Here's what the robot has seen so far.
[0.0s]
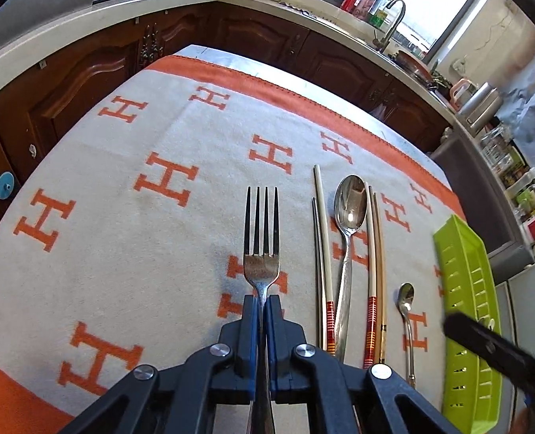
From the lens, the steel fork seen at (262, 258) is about 141mm away.
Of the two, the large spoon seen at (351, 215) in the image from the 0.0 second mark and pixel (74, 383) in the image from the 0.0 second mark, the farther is the large spoon seen at (351, 215) in the image from the 0.0 second mark.
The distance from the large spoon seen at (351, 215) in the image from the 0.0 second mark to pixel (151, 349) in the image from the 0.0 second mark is 200mm.
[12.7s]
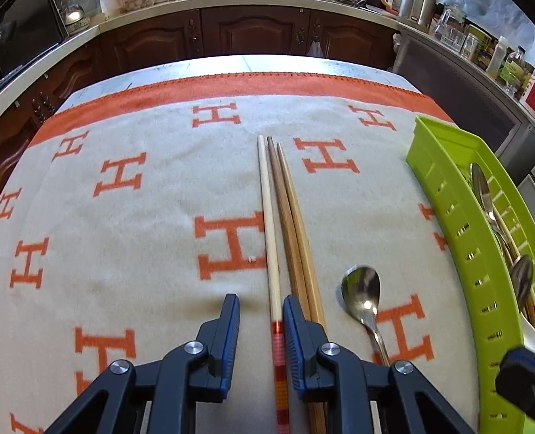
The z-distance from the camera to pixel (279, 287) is 131mm.
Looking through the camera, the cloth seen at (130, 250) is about 138mm away.
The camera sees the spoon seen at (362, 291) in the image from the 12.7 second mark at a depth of 123mm.
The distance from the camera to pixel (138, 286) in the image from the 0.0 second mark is 134mm.
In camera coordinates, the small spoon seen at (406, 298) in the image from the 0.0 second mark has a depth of 201mm.
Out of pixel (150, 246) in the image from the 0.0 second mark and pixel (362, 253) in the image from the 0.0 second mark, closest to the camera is pixel (150, 246) in the image from the 0.0 second mark.
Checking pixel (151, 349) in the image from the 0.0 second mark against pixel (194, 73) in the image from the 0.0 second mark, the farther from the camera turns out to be pixel (194, 73) in the image from the 0.0 second mark.
